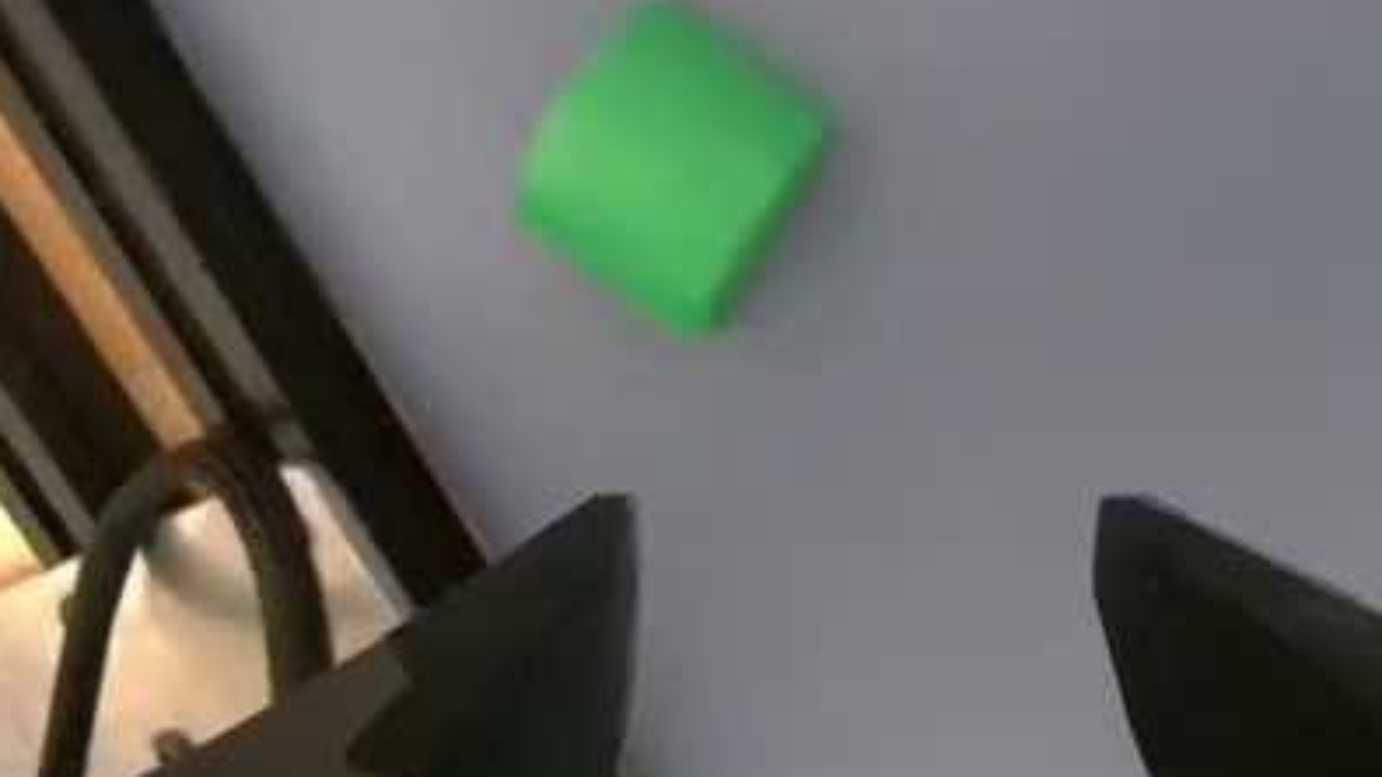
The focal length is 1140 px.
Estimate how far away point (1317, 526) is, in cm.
15.7
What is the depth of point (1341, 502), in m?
0.155
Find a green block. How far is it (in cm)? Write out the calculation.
Position in the image: (666, 159)
Endpoints: (594, 279), (743, 43)
Apparent span = sqrt((743 - 594)^2 + (279 - 43)^2) = 279 px
Real span: about 3.9 cm
Depth = focal length * real span / apparent span = 1140 * 3.9 / 279 = 15.9 cm
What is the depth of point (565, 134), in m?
0.155
